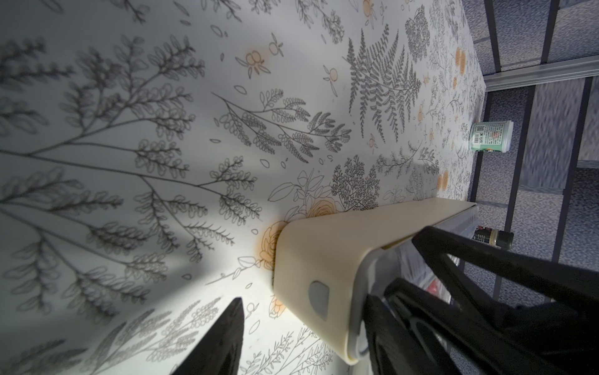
**Tell me the horizontal and vertical moves to align the end effector with the box @ x=340, y=247. (Unit: centimeters) Return JSON. Count right and down as positive.**
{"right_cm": 1.8, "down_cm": -1.8}

**please estimate depth for the box @ x=340, y=247
(Unit: centimeters) Return JSON.**
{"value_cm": 10.1}

